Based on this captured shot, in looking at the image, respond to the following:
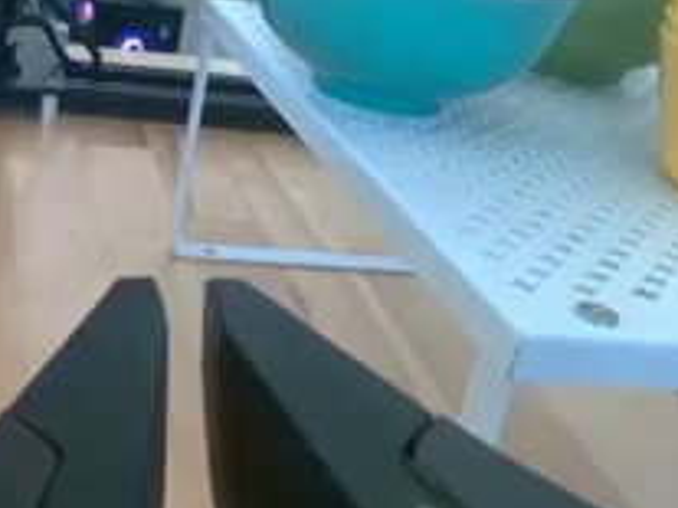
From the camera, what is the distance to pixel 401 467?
0.071 meters

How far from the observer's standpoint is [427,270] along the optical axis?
291mm

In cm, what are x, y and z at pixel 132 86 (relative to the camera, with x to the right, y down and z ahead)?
(-15.6, -12.7, 79.8)

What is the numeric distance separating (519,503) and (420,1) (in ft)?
0.973

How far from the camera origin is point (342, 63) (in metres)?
0.378

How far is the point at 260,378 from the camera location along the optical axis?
0.084 meters

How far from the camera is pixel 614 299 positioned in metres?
0.281

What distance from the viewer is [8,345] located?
0.462m

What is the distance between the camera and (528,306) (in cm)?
26.7

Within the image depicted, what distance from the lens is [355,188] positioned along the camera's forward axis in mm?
339

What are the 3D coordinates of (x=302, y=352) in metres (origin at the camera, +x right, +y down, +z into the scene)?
(-0.003, 0.008, 0.088)

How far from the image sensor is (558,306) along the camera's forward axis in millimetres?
271

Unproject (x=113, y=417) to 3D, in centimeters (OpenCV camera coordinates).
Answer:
(-1.5, 1.1, 7.2)
